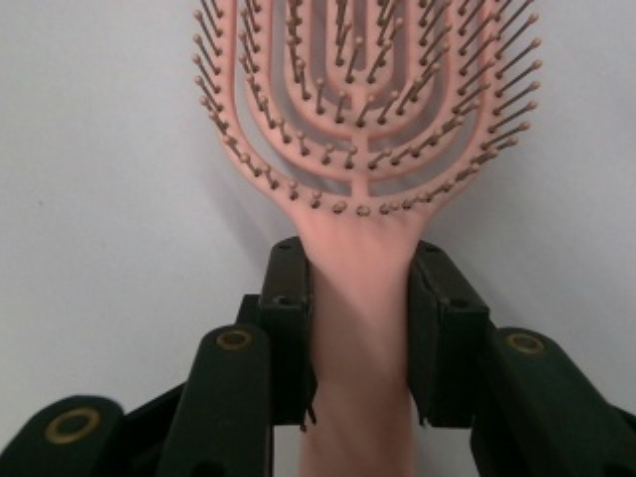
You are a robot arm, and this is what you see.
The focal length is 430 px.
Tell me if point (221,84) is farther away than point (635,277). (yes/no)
No
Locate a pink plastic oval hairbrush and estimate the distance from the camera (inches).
(366,120), 3.0 inches
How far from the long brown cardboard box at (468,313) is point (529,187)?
Not in this picture
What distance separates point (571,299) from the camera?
4.8 inches
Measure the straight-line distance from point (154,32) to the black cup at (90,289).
Not in the image
